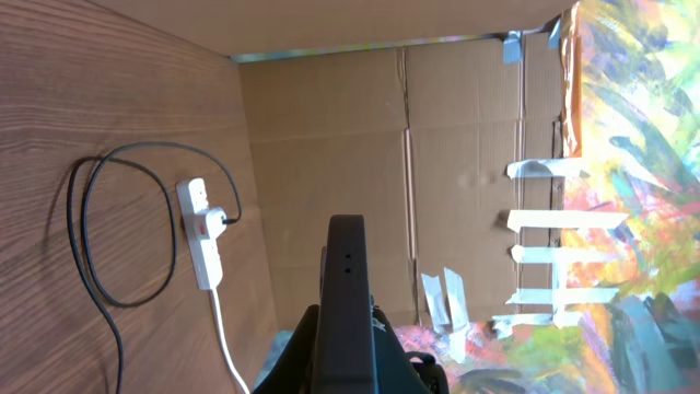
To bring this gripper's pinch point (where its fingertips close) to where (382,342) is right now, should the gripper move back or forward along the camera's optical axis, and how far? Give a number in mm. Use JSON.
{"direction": "back", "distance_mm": 23}

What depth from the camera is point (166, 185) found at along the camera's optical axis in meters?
0.584

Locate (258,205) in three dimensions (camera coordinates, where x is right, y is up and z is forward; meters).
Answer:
(-0.265, -0.021, 1.025)

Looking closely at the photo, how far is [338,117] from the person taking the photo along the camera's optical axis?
0.958 m

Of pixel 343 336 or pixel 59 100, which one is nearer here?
pixel 343 336

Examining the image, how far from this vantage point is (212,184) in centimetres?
75.1

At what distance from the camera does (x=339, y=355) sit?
68 millimetres

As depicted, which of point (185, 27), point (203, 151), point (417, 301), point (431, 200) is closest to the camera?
point (185, 27)

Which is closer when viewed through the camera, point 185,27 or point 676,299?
point 185,27

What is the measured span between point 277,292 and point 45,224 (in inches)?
30.58

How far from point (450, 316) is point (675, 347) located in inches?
27.02

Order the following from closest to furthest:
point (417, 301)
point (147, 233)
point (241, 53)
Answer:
point (147, 233) → point (241, 53) → point (417, 301)

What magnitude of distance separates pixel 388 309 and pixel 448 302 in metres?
0.181

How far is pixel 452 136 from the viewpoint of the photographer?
3.129ft

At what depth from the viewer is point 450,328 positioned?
1081 millimetres

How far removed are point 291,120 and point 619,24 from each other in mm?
861

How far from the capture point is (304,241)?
1.045 metres

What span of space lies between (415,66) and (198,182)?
60.9cm

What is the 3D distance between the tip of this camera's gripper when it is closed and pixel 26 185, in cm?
41.0

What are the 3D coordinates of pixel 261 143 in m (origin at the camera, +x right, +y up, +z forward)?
(-0.246, 0.149, 0.987)

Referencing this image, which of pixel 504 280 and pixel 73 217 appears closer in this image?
pixel 73 217

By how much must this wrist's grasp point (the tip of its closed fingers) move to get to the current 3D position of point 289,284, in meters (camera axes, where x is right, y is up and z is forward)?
(-0.186, -0.228, 0.984)

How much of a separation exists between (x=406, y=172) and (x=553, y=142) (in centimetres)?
40.0

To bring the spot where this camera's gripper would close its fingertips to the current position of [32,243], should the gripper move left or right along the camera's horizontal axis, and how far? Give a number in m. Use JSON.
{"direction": "left", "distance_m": 0.315}

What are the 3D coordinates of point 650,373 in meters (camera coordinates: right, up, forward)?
(0.926, -0.544, 1.088)

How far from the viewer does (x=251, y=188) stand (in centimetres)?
97.4

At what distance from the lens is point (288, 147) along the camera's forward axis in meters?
0.985
